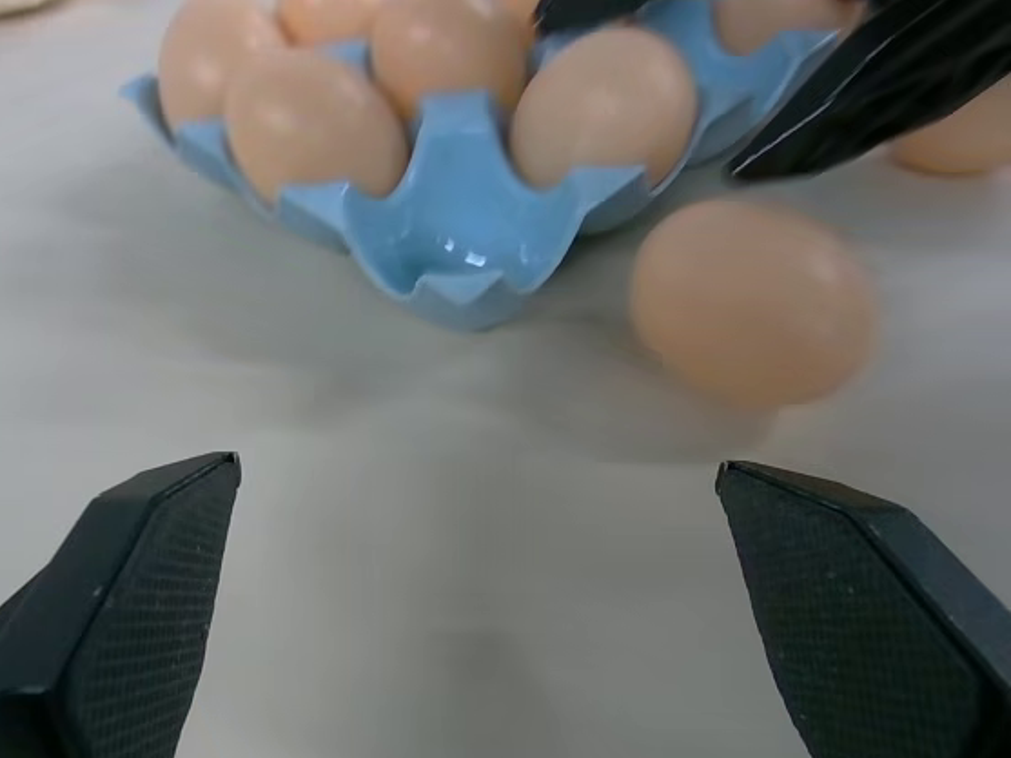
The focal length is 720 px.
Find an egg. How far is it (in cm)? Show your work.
Location: (754, 305)
Endpoints: (633, 286), (876, 326)
Apparent size = sqrt((876 - 633)**2 + (326 - 286)**2) = 246 px
Actual size ~ 4.4 cm
Distance = focal length * actual size / apparent size = 720 * 4.4 / 246 = 12.9 cm
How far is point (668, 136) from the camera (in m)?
0.16
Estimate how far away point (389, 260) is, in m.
0.17
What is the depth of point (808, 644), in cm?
7.9
